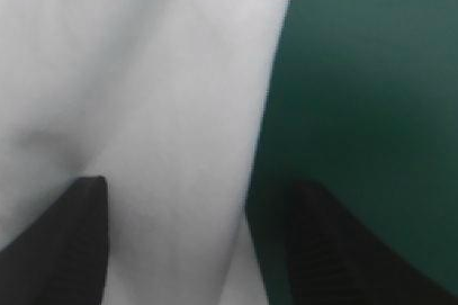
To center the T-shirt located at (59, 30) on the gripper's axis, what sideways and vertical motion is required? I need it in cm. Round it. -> It's 3 cm to the left and 4 cm up.
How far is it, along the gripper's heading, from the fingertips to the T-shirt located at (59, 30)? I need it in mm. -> It's 13 mm.
